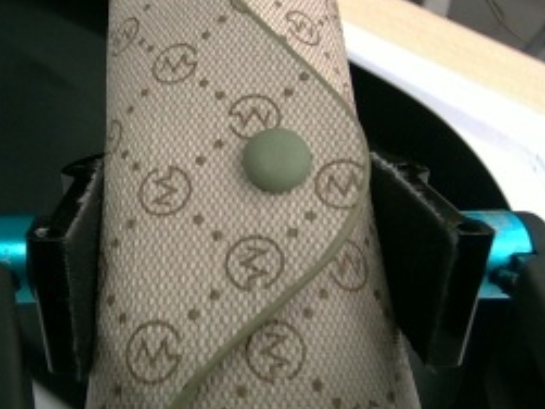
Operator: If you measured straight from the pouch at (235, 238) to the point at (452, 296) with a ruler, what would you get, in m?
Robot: 0.036 meters.
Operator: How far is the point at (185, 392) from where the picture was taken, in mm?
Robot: 71 millimeters.
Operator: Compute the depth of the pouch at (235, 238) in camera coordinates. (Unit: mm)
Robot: 79 millimeters.
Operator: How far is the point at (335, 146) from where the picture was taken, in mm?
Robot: 86 millimeters.
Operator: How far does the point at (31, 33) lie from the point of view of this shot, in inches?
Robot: 7.8 inches.
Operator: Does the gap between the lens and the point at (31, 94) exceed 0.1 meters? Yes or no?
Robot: Yes.
